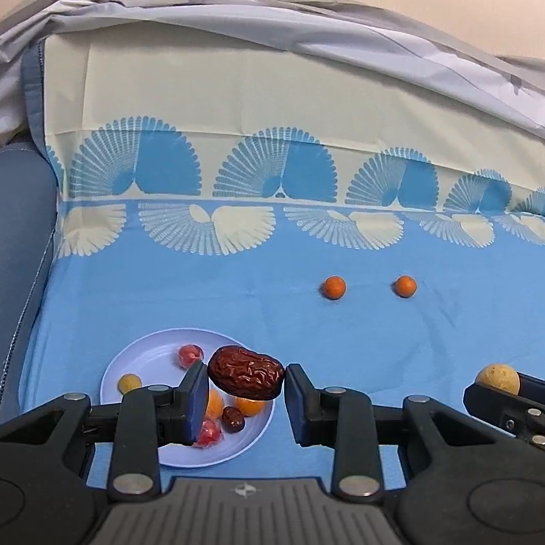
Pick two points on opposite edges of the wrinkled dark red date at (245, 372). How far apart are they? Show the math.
True span ≈ 1.8 cm
Endpoints: (238, 396), (252, 351)
Span in pixels = √((252 - 238)² + (396 - 351)²) = 47 px
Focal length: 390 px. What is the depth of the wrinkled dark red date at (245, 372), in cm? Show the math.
Depth = focal length × true span / span in pixels = 390 × 1.8 / 47 = 14.9 cm
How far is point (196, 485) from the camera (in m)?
0.060
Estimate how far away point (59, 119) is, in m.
0.635
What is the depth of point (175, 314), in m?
0.556
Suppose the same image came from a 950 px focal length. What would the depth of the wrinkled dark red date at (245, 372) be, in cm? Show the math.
Depth = focal length × true span / span in pixels = 950 × 1.8 / 47 = 36.4 cm
